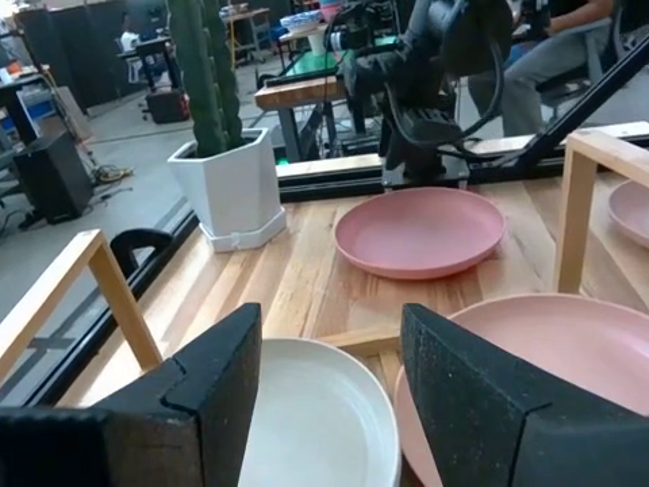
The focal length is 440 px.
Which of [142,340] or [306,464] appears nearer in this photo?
[306,464]

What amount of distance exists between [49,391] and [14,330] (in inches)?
9.14

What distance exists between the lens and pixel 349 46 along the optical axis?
1667mm

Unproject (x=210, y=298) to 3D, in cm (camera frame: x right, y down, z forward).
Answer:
(-14.0, 6.7, 53.0)

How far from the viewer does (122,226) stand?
2.98m

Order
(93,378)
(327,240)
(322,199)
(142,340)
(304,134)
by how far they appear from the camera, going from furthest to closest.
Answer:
(304,134), (322,199), (327,240), (93,378), (142,340)

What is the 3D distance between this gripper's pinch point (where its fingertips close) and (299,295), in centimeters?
40.0

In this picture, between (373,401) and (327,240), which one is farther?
(327,240)

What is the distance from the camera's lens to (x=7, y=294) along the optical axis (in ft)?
7.89

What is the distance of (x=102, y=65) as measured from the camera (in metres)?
5.02

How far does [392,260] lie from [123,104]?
570.6 centimetres

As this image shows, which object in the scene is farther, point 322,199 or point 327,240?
point 322,199

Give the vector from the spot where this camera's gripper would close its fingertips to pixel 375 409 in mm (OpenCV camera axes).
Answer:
(34, 105, 221)

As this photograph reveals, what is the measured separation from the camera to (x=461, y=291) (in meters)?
0.46

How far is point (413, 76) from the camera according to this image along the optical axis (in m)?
0.48

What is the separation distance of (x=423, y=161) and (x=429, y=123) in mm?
211

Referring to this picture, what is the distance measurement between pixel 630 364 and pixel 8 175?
454.7 cm

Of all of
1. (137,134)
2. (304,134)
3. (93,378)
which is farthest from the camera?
(137,134)

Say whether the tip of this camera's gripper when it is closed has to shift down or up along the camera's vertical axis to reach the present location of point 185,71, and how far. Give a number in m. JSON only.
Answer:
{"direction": "up", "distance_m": 0.236}

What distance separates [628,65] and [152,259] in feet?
2.19

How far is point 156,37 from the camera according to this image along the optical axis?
16.257 feet

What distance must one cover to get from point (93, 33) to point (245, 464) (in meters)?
5.85

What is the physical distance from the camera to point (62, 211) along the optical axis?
3.28 m

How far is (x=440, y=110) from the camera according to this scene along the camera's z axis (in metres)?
0.50

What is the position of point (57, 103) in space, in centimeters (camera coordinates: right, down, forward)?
(-262.6, -137.8, 413.5)

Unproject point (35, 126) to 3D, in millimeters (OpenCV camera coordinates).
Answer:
(-2555, -1037, 3708)

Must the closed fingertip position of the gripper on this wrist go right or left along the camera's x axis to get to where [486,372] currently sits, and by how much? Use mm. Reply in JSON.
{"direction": "right", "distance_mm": 22}
